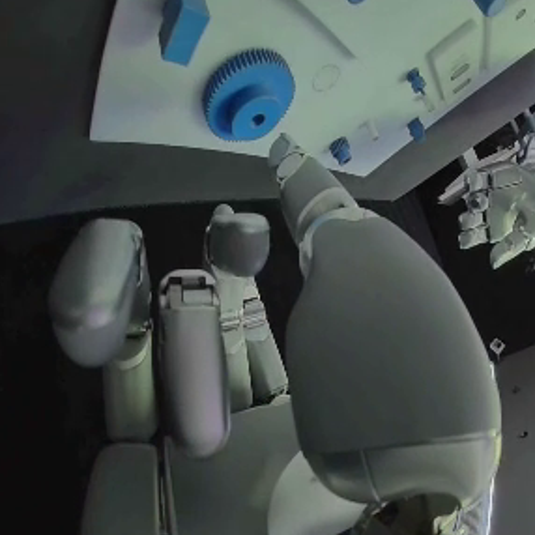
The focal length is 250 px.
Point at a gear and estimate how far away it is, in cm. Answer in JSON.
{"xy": [249, 96], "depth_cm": 13.1}
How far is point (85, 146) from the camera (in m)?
0.12
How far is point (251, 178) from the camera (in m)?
0.28
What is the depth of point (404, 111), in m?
0.27
